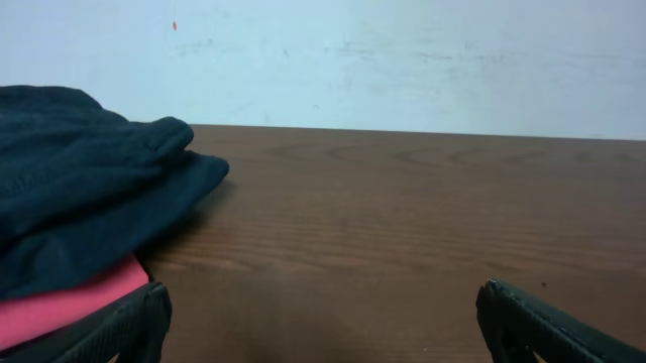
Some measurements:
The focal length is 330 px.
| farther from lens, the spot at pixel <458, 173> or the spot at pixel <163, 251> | spot at pixel <458, 173> |
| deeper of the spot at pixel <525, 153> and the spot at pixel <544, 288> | spot at pixel <525, 153> |
